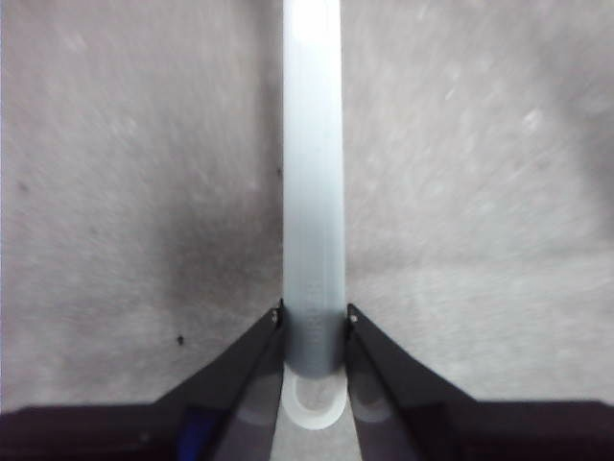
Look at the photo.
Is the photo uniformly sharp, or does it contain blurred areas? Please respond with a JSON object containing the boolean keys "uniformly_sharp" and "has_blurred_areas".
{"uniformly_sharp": false, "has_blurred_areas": true}

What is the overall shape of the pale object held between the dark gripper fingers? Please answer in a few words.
Long, narrow and straight

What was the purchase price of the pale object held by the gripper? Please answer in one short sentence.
The price of the object cannot be determined from the photo.

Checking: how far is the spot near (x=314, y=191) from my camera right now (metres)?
0.113

